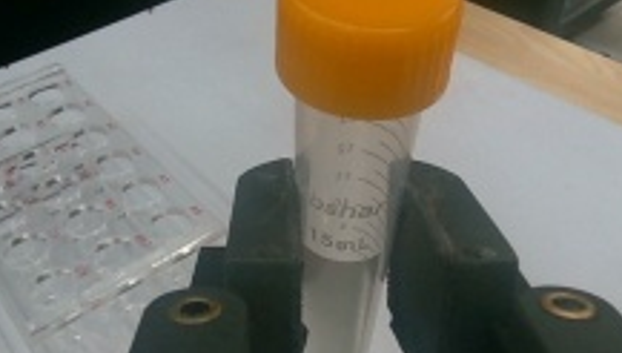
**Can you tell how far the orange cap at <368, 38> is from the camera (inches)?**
The orange cap at <368, 38> sits about 2.3 in away.

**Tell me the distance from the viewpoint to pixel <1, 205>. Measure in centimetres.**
Around 24.9 cm.

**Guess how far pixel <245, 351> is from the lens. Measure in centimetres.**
I'd say 6.5 cm.

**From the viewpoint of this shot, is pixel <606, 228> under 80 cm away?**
yes

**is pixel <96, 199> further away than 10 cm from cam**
yes

